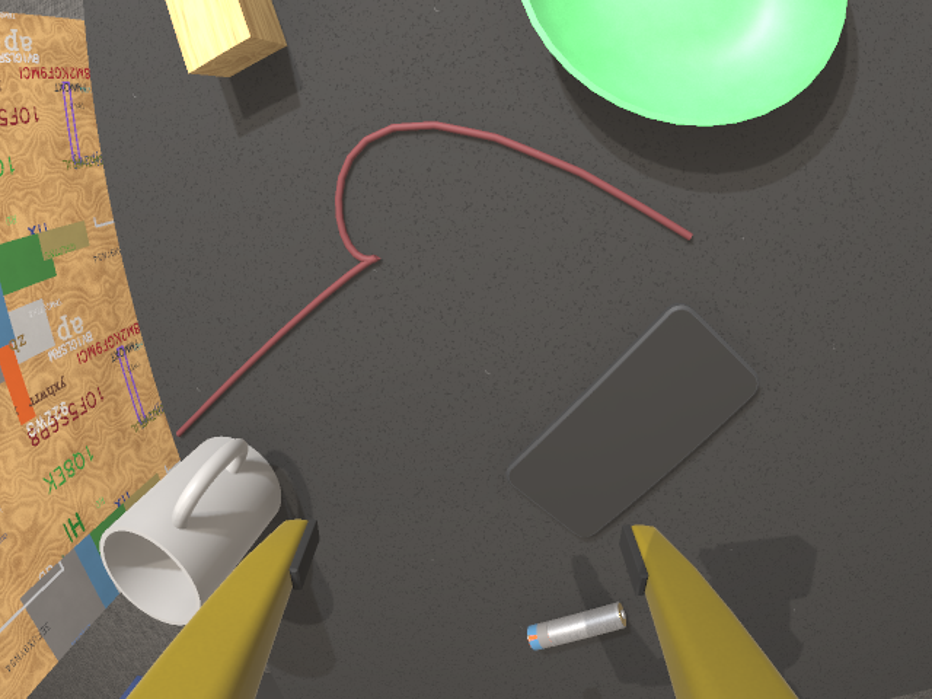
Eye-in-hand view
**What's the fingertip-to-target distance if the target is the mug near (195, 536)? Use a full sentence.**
The Euclidean distance from the gripper fingertips to the mug near (195, 536) is 23 cm.

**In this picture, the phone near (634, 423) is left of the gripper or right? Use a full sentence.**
To reach the phone near (634, 423), the hand has to go right.

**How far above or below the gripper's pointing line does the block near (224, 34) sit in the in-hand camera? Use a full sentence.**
In the end effector frame, the vertical misalignment between the approach axis and the block near (224, 34) is 14 cm up.

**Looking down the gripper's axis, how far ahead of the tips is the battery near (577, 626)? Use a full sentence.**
Along the tool axis, the battery near (577, 626) sits beyond the tool tip by 17 cm.

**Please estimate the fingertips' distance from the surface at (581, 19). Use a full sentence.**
Distance from the claw tips to the surface at (581, 19) is estimated at 23 cm.

